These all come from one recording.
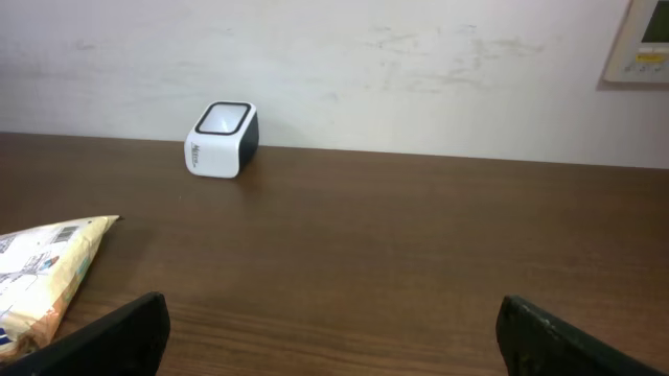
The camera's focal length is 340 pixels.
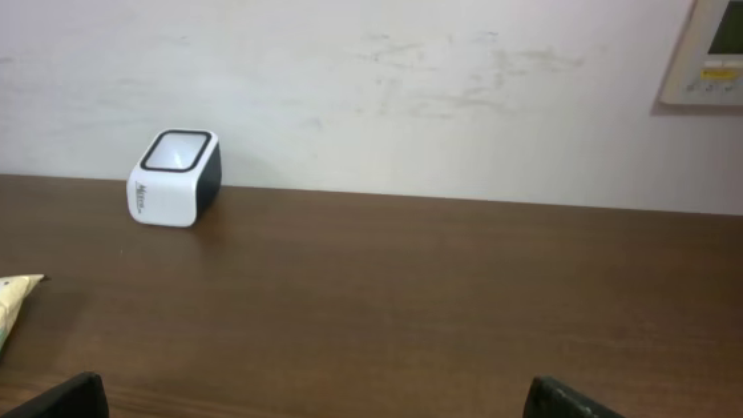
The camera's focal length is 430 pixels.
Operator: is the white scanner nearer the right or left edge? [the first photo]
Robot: left
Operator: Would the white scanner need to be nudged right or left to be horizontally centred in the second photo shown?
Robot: right
